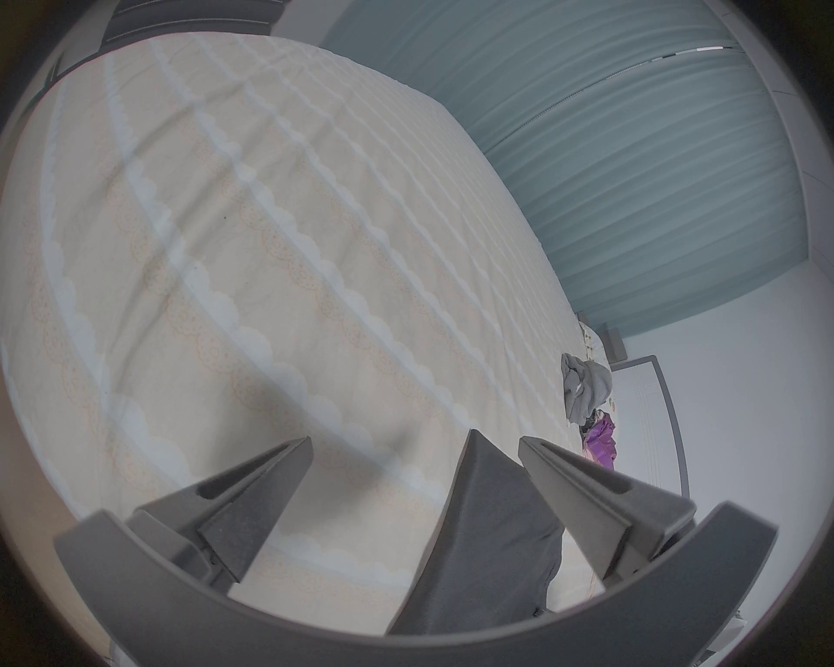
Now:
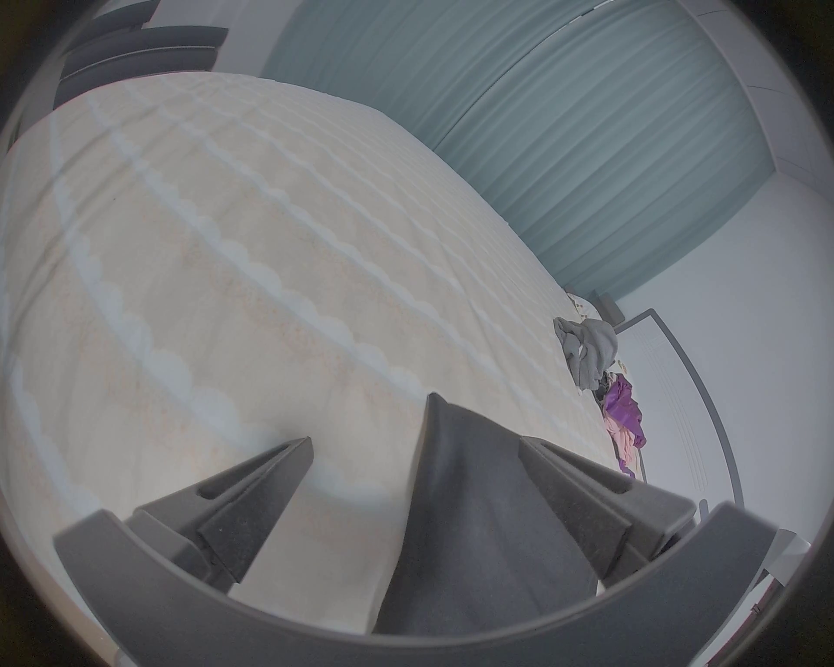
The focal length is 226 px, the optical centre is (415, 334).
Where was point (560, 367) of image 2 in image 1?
[558, 401]
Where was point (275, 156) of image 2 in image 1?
[371, 181]
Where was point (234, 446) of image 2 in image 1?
[370, 461]
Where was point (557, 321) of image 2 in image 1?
[564, 356]
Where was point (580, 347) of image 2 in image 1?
[579, 385]
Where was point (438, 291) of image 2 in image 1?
[485, 336]
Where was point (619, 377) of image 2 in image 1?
[606, 416]
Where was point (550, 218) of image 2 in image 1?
[581, 246]
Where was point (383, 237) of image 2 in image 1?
[454, 284]
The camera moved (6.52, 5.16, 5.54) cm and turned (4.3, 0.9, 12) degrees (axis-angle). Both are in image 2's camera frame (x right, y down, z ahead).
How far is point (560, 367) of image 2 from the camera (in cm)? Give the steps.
Same point in image 1: (558, 401)
Lens distortion: too large to triangulate
Depth ≈ 40.0 cm
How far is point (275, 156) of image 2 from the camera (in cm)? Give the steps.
Same point in image 1: (371, 181)
Lens distortion: too large to triangulate
Depth ≈ 18.0 cm
